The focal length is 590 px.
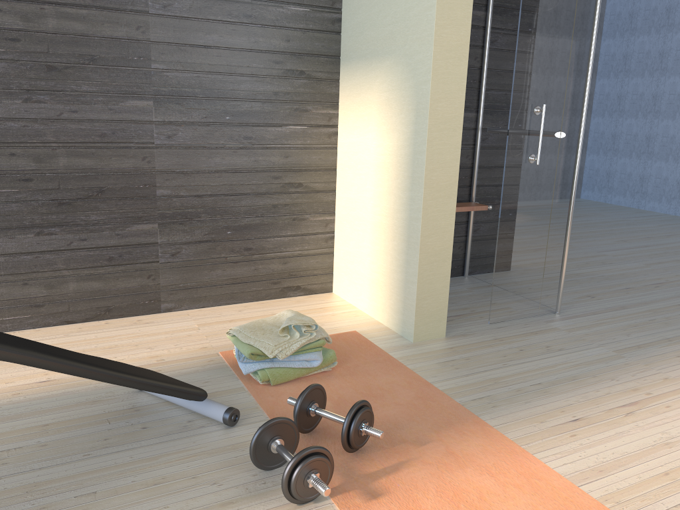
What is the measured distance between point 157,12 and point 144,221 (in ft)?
3.36

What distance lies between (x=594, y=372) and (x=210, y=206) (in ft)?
6.79

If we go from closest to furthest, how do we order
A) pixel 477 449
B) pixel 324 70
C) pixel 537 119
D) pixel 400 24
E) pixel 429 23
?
pixel 477 449, pixel 429 23, pixel 400 24, pixel 537 119, pixel 324 70

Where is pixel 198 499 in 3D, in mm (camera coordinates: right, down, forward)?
(-408, 705, 1697)

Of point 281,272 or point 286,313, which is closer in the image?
point 286,313

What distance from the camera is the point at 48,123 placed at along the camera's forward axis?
2.73 m

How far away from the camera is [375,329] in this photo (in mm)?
3060

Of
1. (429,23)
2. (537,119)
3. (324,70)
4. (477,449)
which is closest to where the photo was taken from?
(477,449)

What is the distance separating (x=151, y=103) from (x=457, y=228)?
2123 mm

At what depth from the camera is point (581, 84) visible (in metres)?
3.06

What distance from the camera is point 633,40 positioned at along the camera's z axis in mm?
7410

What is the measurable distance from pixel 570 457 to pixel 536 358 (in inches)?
32.8

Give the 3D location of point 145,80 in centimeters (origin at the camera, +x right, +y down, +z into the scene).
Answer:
(-95, -86, 288)

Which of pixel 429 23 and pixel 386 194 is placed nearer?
pixel 429 23

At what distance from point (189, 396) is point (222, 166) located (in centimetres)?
152

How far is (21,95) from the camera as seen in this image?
8.72ft

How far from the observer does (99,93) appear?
2.81 metres

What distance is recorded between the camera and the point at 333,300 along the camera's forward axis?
3.50 metres

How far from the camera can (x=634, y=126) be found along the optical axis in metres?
7.50

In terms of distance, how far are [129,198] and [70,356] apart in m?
1.47

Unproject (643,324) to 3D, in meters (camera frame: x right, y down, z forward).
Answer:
(1.69, 0.39, 3.28)

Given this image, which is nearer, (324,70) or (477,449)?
(477,449)

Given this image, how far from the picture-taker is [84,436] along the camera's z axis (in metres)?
1.99
